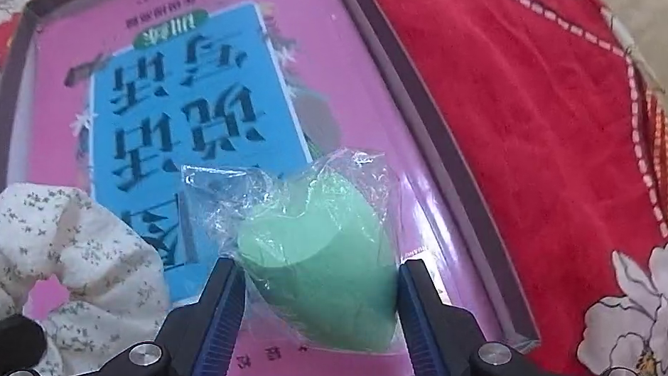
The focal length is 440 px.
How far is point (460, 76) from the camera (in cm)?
20.2
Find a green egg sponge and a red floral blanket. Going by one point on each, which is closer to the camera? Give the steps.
Green egg sponge: pixel (318, 255), depth ≈ 10.7 cm
Red floral blanket: pixel (578, 159), depth ≈ 18.1 cm
Depths: 10.7 < 18.1
Closer: green egg sponge
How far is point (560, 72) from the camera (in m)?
0.206
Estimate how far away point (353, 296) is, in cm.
11.1
